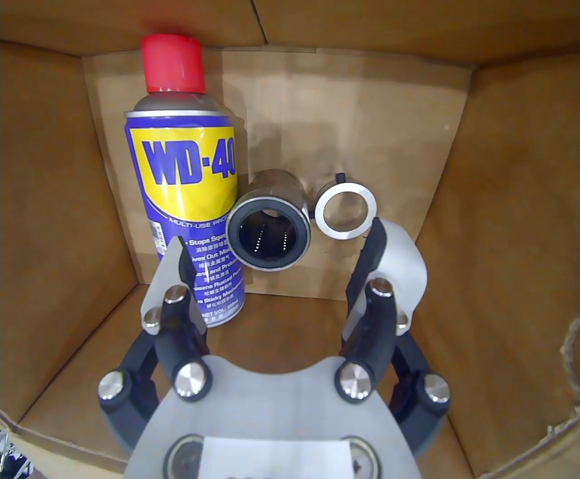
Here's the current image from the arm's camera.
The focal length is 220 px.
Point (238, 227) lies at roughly 12.2cm from the camera.
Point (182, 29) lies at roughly 11.2cm from the camera.
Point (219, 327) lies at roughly 18.4cm from the camera.
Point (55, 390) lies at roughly 13.6cm from the camera.
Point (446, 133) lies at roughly 15.6cm from the camera.
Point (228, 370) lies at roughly 5.9cm from the camera.
